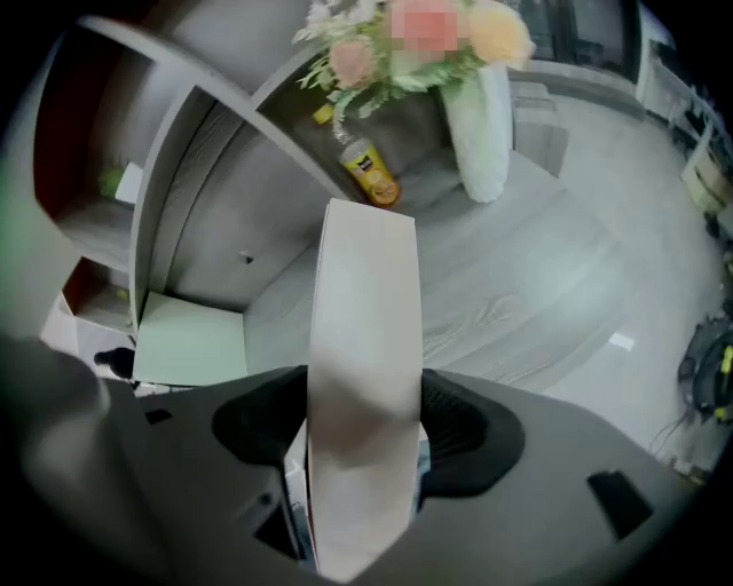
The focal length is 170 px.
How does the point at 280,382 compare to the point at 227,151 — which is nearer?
the point at 280,382

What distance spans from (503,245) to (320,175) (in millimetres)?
259

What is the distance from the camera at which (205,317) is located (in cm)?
41.9

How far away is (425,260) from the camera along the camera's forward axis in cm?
25.9

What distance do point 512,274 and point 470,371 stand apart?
138mm

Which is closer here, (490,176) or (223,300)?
(490,176)

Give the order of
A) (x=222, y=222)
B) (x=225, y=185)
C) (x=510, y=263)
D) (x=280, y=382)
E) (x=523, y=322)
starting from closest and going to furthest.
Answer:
(x=280, y=382), (x=523, y=322), (x=510, y=263), (x=225, y=185), (x=222, y=222)

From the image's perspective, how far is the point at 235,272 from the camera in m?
0.410

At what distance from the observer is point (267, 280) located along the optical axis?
487mm

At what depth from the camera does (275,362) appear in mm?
384

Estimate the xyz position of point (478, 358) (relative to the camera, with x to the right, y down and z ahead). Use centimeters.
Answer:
(14.1, 9.0, 18.6)

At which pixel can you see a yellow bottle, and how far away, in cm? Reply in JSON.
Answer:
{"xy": [369, 169], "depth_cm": 24.5}

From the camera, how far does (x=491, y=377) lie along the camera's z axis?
0.171 meters

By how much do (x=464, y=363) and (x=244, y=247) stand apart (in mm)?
491

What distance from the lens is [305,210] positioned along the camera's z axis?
34.7 centimetres

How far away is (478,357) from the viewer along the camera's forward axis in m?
0.186

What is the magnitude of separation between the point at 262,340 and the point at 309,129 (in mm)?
506

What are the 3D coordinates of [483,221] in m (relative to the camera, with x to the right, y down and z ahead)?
(0.179, -0.099, 0.223)
